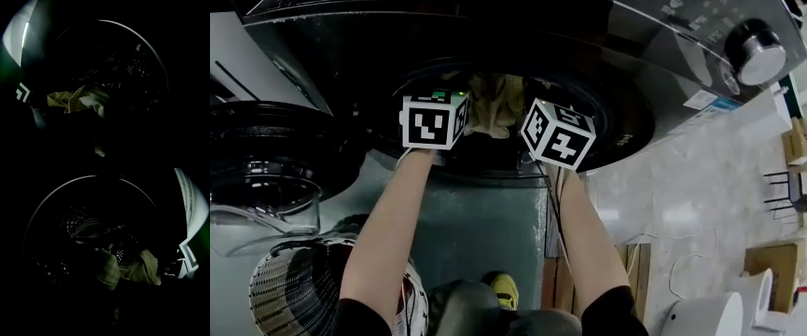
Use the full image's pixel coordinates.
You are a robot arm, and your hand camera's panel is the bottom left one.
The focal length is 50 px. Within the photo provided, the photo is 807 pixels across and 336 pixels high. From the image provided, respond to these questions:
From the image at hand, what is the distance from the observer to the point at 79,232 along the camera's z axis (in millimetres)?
334

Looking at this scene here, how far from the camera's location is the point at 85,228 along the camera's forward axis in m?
0.341

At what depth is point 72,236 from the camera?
314 mm

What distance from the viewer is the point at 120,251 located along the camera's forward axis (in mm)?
459

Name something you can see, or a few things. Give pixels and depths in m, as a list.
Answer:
- drum [82,230]: 0.339 m

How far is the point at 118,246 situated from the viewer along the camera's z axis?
17.54 inches
